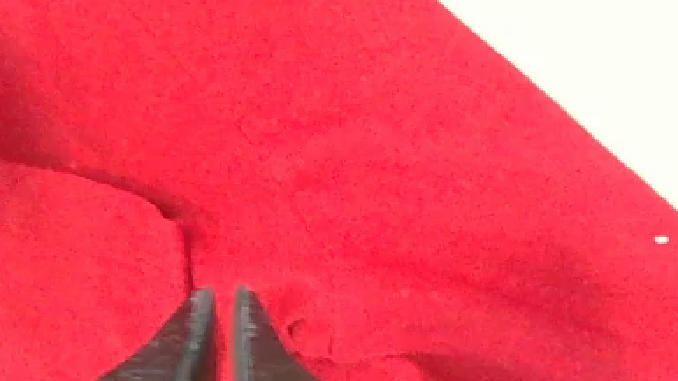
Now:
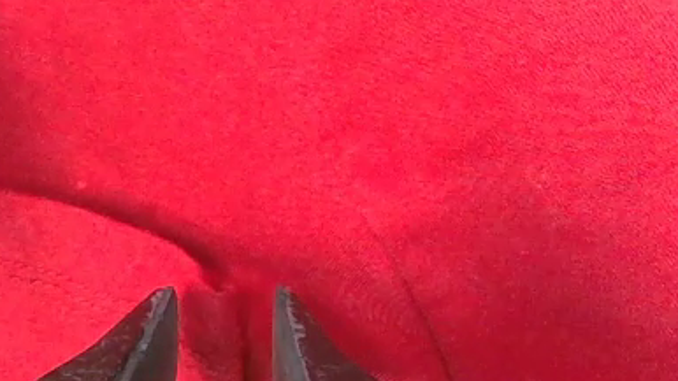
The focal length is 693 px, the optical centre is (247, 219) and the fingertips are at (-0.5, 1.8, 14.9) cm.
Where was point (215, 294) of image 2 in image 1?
[174, 228]
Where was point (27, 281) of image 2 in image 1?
[35, 229]
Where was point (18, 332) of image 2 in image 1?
[28, 267]
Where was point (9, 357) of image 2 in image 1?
[20, 286]
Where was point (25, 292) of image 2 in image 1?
[33, 237]
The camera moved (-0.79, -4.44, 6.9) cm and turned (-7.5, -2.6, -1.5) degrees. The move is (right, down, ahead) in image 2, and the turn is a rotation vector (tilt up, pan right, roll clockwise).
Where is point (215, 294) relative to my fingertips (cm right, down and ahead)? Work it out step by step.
In image 1: (174, 228)
Lens distortion: small
Without the rotation = (174, 228) rotated by (7.5, 2.6, 1.5) degrees = (206, 136)
Disparity in y = 136 − 294 = -158 px
Pixels from centre = 136 − 219 = -83 px
Depth = (focal length × move down − pixels from centre × move ahead) ÷ disparity = (693 × (-4.44) − (-83) × 6.9) ÷ (-158) = (-3076.92 − (-572.7)) ÷ (-158) = -2504.22 ÷ (-158) = 15.8 cm
Right of the camera = (x − centre x) × depth ÷ focal length = (215 − 247) × 15.8 ÷ 693 = -0.7 cm
Down from the camera = (y − centre y) × depth ÷ focal length = (294 − 219) × 15.8 ÷ 693 = 1.7 cm
From the fingertips = (right, down, depth) − fingertips = (-0.7, 1.7, 15.8) − (-0.5, 1.8, 14.9) = (-0.2, -0.1, 0.9) cm
Is that point where the fingertips would close? maybe
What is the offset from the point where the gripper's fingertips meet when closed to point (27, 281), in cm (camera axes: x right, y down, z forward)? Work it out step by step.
In image 1: (35, 229)
Lens distortion: small
Without the rotation = (35, 229) rotated by (7.5, 2.6, 1.5) degrees = (69, 133)
Disparity in y = 133 − 281 = -148 px
Pixels from centre = 133 − 219 = -86 px
Depth = (focal length × move down − pixels from centre × move ahead) ÷ disparity = (693 × (-4.44) − (-86) × 6.9) ÷ (-148) = (-3076.92 − (-593.4)) ÷ (-148) = -2483.52 ÷ (-148) = 16.8 cm
Right of the camera = (x − centre x) × depth ÷ focal length = (27 − 247) × 16.8 ÷ 693 = -5.3 cm
Down from the camera = (y − centre y) × depth ÷ focal length = (281 − 219) × 16.8 ÷ 693 = 1.5 cm
From the fingertips = (right, down, depth) − fingertips = (-5.3, 1.5, 16.8) − (-0.5, 1.8, 14.9) = (-4.8, -0.3, 1.9) cm
Is that point where the fingertips would close? maybe
